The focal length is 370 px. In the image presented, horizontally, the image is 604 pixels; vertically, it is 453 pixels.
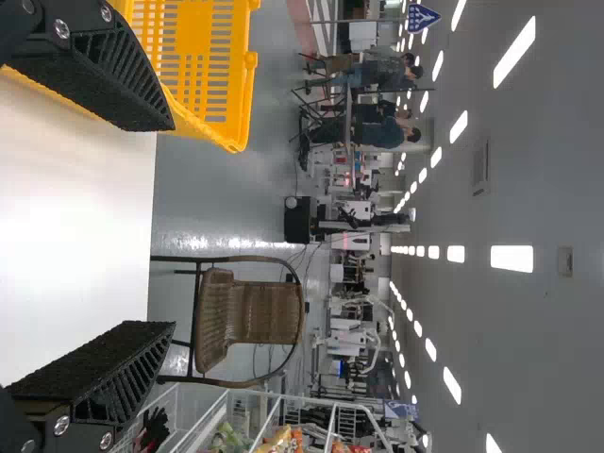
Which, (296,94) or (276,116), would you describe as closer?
(276,116)

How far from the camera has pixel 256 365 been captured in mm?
3749

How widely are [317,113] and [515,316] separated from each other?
12.539 feet

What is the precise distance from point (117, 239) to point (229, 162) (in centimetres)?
234.3

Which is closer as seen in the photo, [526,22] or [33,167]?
[33,167]

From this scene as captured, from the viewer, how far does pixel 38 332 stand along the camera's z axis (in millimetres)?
426

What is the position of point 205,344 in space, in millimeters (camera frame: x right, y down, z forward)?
(-416, 499, 1530)

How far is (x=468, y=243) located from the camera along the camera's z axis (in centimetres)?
591.0

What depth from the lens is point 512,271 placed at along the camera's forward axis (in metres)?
4.229

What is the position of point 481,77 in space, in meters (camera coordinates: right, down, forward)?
(2.622, -2.195, 5.514)

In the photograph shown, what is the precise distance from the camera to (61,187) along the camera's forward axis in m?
0.450

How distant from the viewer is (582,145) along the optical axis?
9.771 feet

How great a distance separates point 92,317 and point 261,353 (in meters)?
3.642

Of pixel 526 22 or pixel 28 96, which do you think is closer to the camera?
pixel 28 96

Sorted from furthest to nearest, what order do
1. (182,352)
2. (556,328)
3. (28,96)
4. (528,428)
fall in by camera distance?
(528,428) → (556,328) → (182,352) → (28,96)

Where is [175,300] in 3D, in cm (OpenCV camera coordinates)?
(-73.0, 42.6, 206.8)

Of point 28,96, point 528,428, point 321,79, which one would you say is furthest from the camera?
point 321,79

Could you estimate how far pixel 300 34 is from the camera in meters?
5.300

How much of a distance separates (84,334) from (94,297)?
4.9cm

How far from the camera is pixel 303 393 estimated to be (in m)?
6.433

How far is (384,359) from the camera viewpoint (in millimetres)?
9759

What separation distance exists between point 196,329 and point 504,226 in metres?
4.205

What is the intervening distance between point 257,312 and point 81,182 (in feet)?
4.865
